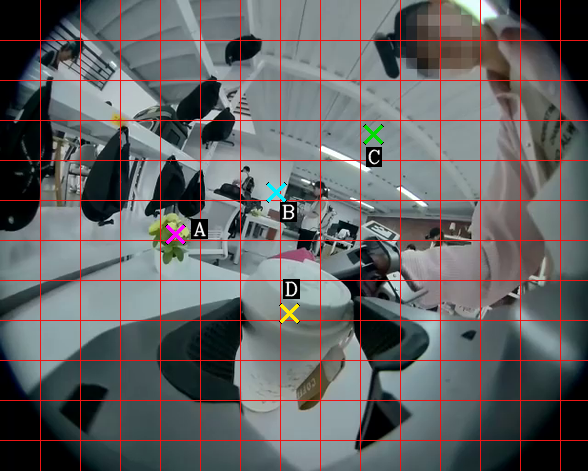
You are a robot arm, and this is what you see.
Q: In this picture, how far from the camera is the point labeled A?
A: Roughly 25.9cm from the viewpoint.
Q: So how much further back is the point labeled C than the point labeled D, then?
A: 201.0cm behind.
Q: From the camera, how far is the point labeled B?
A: 439.0cm or so.
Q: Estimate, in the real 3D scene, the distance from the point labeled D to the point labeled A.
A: 33.5cm
